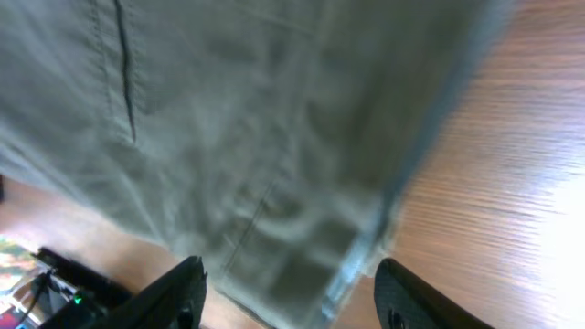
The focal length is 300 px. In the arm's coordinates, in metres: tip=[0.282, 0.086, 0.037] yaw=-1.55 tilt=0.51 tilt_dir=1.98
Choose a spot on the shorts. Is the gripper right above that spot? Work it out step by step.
Shorts: at (228, 119)
Where the gripper would land: (339, 188)
Offset right in the image ≈ -0.056 m
Offset up in the image ≈ 0.021 m
Image right, in the arm's axes = (cos(yaw), sin(yaw)) = (cos(-1.55), sin(-1.55)) = (0.021, -1.000)
Image up, in the arm's axes = (-sin(yaw), cos(yaw)) = (1.000, 0.021)
Move = offset right × image right + offset up × image up = -0.056 × (0.021, -1.000) + 0.021 × (1.000, 0.021) = (0.020, 0.056) m
New position = tip + move = (0.282, 0.086) + (0.020, 0.056) = (0.302, 0.142) m
Distance to move = √(0.020² + 0.056²) = 0.059 m
Lined up (within 0.02 m)? 0.059 ≥ 0.02, so no
